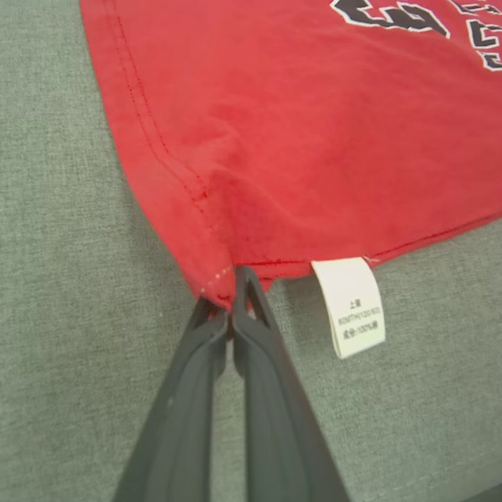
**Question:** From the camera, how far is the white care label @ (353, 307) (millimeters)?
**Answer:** Approximately 106 mm.

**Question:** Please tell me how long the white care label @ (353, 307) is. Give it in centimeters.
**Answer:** Approximately 3 cm.

